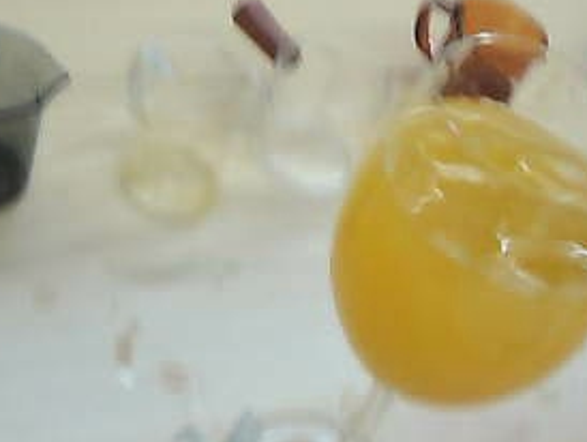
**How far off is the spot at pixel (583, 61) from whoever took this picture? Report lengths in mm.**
approx. 672 millimetres

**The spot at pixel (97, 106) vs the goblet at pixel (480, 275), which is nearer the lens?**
the goblet at pixel (480, 275)

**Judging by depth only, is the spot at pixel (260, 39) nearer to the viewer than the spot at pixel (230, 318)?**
no

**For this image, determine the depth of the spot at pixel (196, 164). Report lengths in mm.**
approx. 487 millimetres

